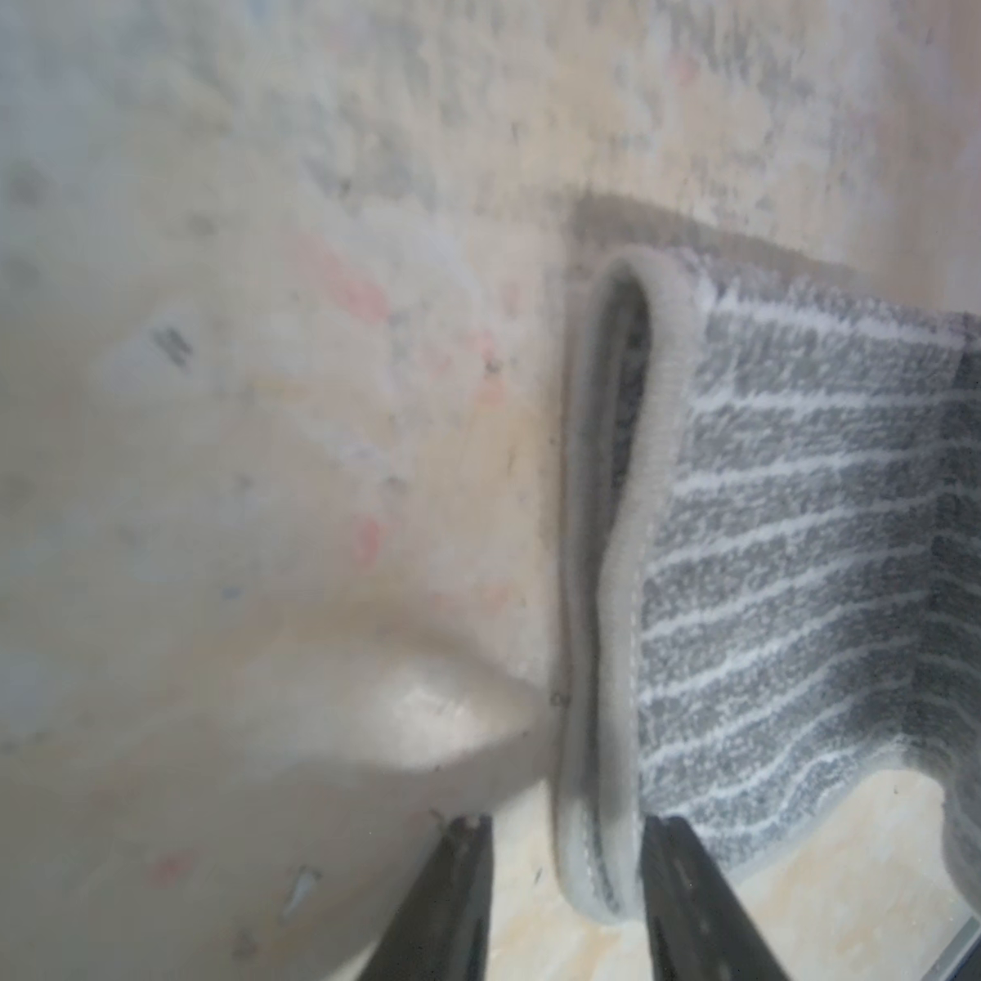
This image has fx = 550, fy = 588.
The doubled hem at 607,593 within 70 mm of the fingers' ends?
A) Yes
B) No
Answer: A) Yes
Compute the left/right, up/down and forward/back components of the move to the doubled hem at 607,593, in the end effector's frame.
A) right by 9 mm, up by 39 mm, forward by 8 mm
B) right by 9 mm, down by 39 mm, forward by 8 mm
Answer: A) right by 9 mm, up by 39 mm, forward by 8 mm
